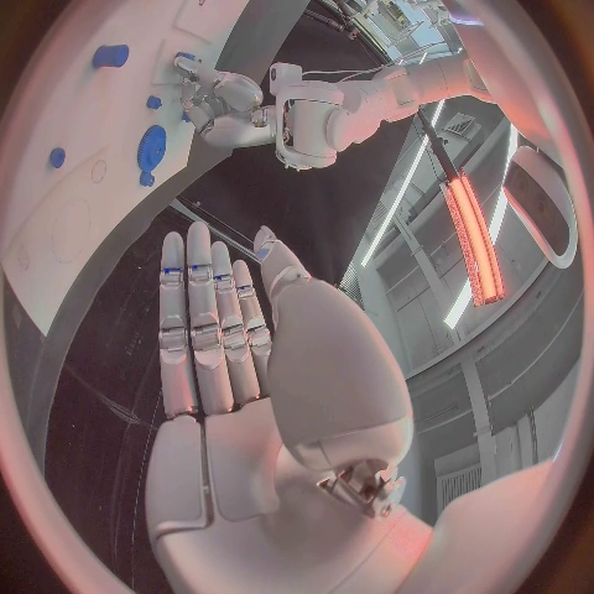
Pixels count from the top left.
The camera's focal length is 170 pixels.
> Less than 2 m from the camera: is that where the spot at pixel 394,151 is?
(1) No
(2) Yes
2
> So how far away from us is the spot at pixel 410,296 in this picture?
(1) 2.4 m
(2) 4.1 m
1
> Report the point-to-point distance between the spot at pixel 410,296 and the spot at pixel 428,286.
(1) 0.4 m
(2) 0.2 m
1
